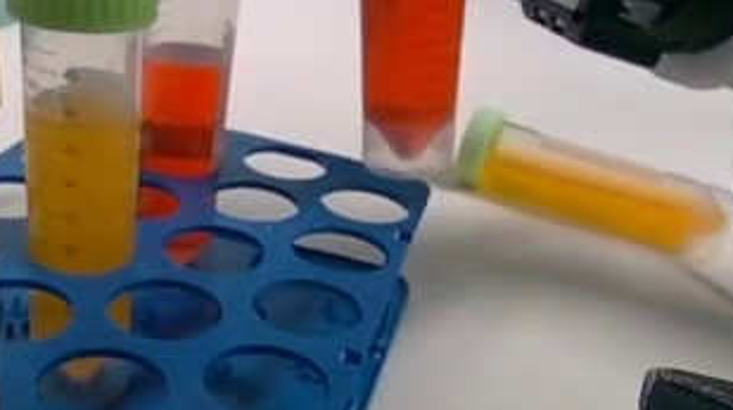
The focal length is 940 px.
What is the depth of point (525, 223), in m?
0.386
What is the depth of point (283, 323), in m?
0.232
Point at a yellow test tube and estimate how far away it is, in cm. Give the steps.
Position in the image: (596, 188)
Opposite edges: (579, 226), (604, 154)
Span in the image = √((604 - 579)² + (226 - 154)²) = 76 px
Real span ≈ 3.3 cm
Depth = focal length · real span / span in the image = 940 · 3.3 / 76 = 40.8 cm
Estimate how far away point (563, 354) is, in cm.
30.3
